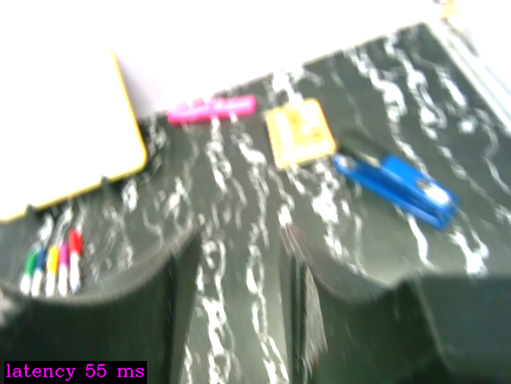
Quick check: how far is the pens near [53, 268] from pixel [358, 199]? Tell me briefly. A string stretched from the pens near [53, 268] to pixel [358, 199] would measure 0.461 m.
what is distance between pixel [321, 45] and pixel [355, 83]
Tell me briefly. The distance of pixel [321, 45] from pixel [355, 83] is about 0.120 m.
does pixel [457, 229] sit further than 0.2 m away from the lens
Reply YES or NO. YES.
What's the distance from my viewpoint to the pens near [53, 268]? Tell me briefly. The camera sees the pens near [53, 268] at a depth of 0.479 m.
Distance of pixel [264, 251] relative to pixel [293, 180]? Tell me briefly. The direct distance between pixel [293, 180] and pixel [264, 251] works out to 0.107 m.
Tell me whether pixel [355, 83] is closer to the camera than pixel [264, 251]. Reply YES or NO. NO.
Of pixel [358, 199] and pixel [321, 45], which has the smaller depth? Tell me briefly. In the depth comparison of pixel [358, 199] and pixel [321, 45], the closer one is pixel [358, 199].
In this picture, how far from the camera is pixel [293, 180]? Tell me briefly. From the lens, pixel [293, 180] is about 0.434 m away.
